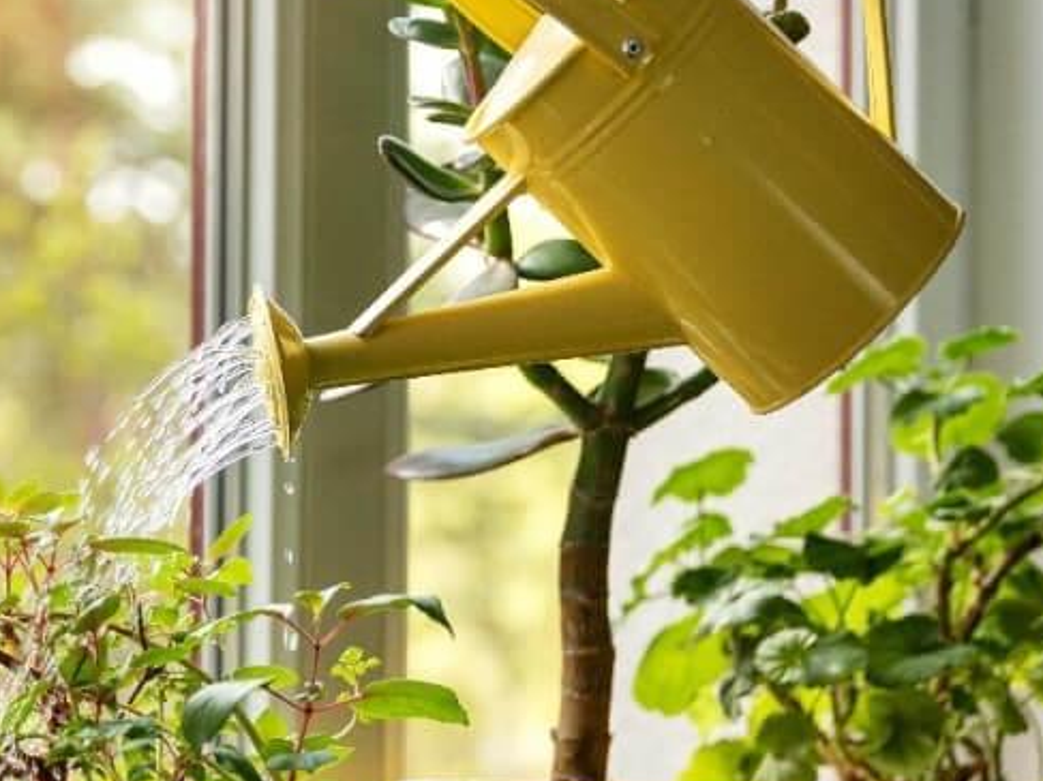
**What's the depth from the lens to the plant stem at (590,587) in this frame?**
roughly 164.8 centimeters

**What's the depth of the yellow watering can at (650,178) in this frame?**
roughly 136.6 centimeters

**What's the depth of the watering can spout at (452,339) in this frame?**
roughly 139.6 centimeters

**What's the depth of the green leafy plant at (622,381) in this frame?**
roughly 164.2 centimeters

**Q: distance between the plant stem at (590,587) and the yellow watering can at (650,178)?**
roughly 32.1 centimeters

